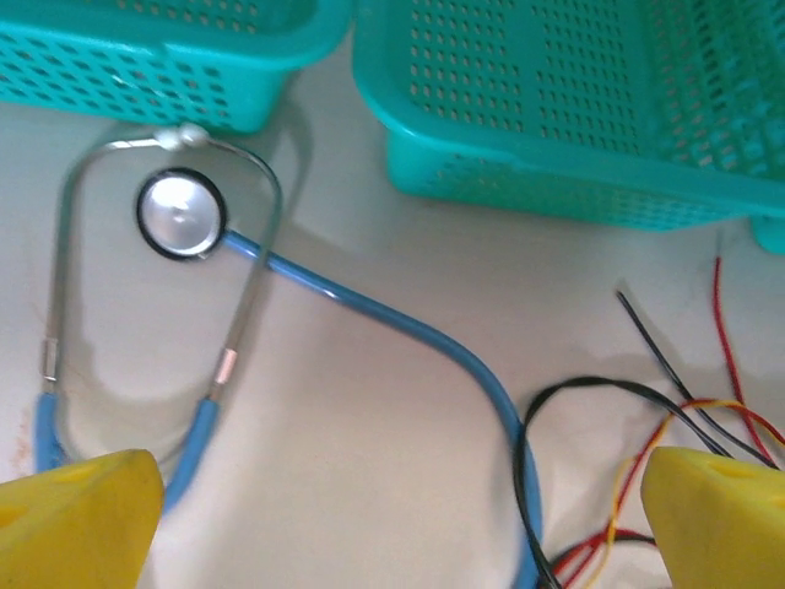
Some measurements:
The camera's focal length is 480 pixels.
- If the teal basket @ [633, 113] were pushed sideways toward the image's nearest edge, would it go right or left?
- right
- To drop the blue stethoscope @ [180, 207] out of the shot soonest, which way should the camera pan, left or right?
- right
- From the wrist camera's view, on which side of the gripper, left or right, could another object sit without sharing the blue stethoscope @ [180, 207]'s side?
- right
